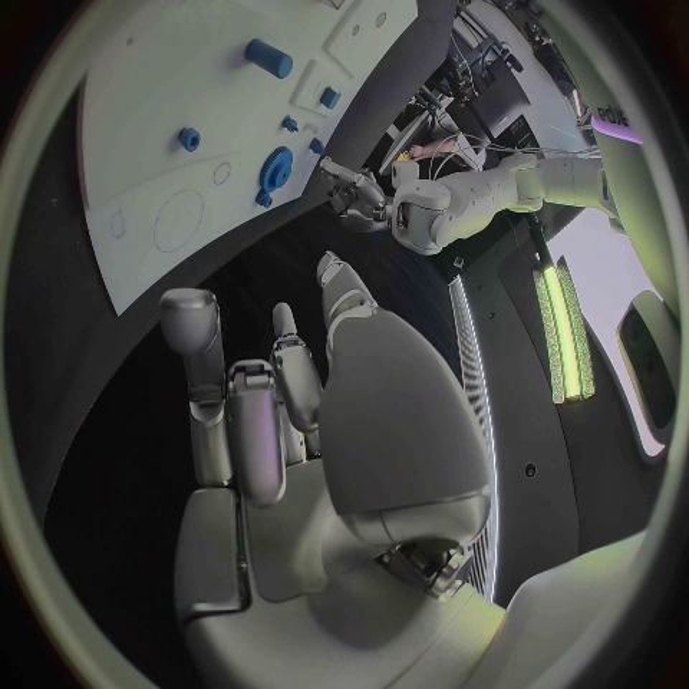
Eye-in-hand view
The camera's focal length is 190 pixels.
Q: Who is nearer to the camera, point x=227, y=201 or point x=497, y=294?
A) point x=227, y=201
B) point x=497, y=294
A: A
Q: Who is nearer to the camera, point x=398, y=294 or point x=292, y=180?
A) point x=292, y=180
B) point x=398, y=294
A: A
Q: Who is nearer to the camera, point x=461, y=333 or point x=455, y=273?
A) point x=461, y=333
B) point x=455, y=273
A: A
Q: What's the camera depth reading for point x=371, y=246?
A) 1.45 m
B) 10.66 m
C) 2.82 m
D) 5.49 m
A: A
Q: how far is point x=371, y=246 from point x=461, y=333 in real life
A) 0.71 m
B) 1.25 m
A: B
